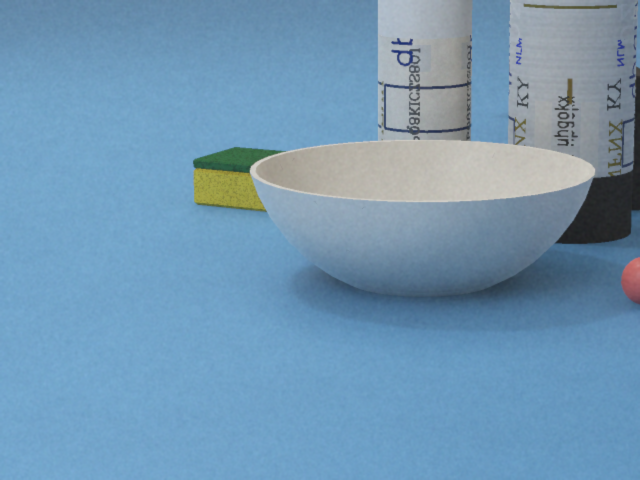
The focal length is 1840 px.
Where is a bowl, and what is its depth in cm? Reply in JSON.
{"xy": [422, 230], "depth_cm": 92.5}
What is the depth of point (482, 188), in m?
1.081
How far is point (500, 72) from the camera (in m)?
1.878
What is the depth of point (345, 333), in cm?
91.0
